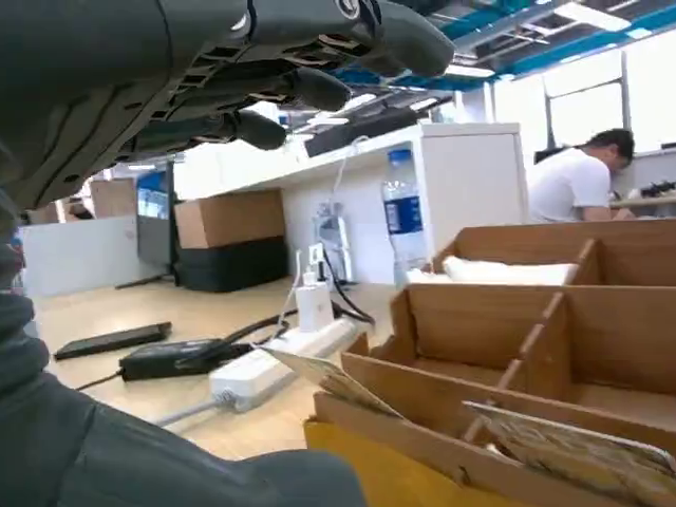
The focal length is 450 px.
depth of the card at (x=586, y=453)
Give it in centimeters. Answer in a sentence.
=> From the lens, the card at (x=586, y=453) is about 12.3 cm away.
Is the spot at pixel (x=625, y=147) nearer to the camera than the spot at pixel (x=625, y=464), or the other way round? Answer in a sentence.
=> Of the spot at pixel (x=625, y=464) and the spot at pixel (x=625, y=147), nearest the camera position is the spot at pixel (x=625, y=464).
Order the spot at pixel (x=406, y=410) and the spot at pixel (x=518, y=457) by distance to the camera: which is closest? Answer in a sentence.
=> Of the spot at pixel (x=406, y=410) and the spot at pixel (x=518, y=457), nearest the camera position is the spot at pixel (x=518, y=457).
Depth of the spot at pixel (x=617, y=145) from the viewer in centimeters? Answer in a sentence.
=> The range from the camera to the spot at pixel (x=617, y=145) is 162.9 cm.
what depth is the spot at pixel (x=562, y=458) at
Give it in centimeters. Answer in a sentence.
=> From the viewpoint of this photo, the spot at pixel (x=562, y=458) is 13.7 cm away.
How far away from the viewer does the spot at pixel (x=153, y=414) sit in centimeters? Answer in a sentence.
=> The camera depth at the spot at pixel (x=153, y=414) is 41.5 cm.
